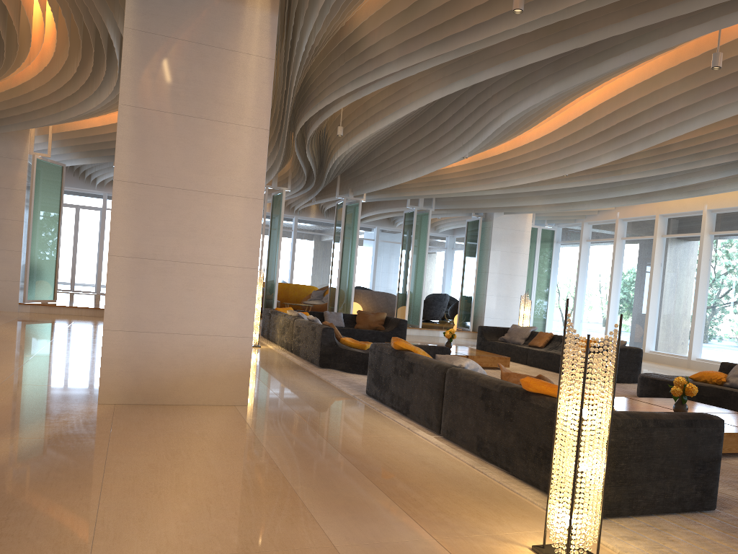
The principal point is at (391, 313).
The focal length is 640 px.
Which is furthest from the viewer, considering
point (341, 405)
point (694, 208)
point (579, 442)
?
point (694, 208)

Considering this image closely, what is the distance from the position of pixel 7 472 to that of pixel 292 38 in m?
6.20

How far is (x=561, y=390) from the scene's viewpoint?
2.95 meters

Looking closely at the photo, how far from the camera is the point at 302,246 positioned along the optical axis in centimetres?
2344

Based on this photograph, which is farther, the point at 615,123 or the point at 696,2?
the point at 615,123

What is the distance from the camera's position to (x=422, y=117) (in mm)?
10614

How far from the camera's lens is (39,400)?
17.4 ft

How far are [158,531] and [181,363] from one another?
2894mm

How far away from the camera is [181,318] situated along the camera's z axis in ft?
18.3

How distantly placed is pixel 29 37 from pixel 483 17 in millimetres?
6538

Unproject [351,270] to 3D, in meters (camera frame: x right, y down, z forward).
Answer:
(-1.04, -1.12, 16.71)

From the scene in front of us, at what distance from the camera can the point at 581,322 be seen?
17.9 m

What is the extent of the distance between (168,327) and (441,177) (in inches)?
394

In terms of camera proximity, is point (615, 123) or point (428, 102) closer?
point (428, 102)

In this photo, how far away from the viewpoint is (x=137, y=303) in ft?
17.8

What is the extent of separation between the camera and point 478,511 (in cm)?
351

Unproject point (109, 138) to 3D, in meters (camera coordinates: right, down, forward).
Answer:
(-5.88, -3.65, 13.33)

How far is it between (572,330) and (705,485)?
5.27ft

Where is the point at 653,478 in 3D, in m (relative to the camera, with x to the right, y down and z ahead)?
(1.47, 0.92, 3.58)

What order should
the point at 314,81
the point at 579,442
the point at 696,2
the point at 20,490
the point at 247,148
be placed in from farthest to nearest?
the point at 314,81, the point at 247,148, the point at 696,2, the point at 20,490, the point at 579,442

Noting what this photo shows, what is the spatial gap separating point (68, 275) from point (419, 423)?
18.6m

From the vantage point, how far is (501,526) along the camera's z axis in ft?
10.8

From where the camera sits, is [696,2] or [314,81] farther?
[314,81]
